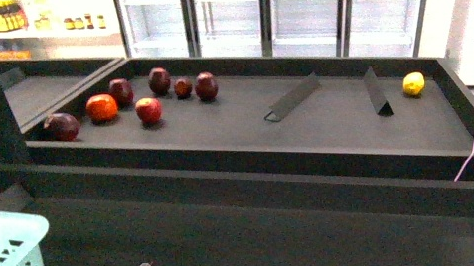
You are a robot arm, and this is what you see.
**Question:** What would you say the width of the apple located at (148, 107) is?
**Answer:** 6.5cm.

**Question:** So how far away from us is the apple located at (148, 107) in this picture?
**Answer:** 107.5cm.

